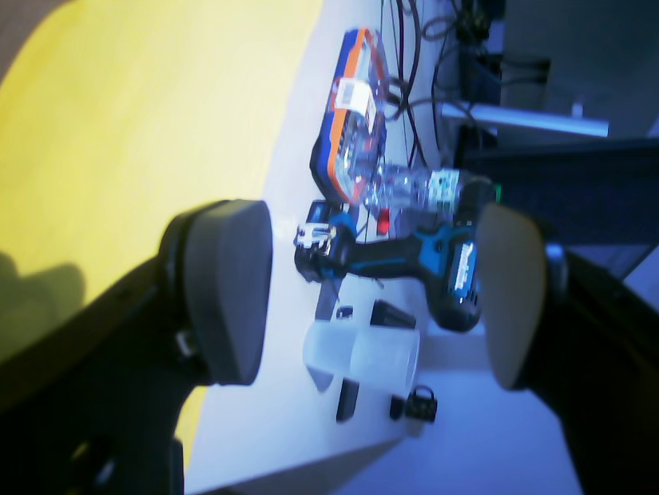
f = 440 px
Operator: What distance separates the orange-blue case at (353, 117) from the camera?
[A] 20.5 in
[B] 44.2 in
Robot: [A]
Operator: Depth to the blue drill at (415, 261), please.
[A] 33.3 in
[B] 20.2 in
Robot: [B]
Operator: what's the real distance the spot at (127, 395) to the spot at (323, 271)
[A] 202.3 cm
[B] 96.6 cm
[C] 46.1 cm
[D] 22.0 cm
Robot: [C]
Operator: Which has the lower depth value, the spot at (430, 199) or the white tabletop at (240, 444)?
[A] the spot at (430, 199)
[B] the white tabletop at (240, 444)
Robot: [B]
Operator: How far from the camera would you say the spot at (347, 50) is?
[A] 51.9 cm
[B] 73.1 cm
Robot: [A]
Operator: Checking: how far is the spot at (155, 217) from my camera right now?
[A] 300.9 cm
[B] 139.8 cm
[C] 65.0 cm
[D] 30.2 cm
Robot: [D]
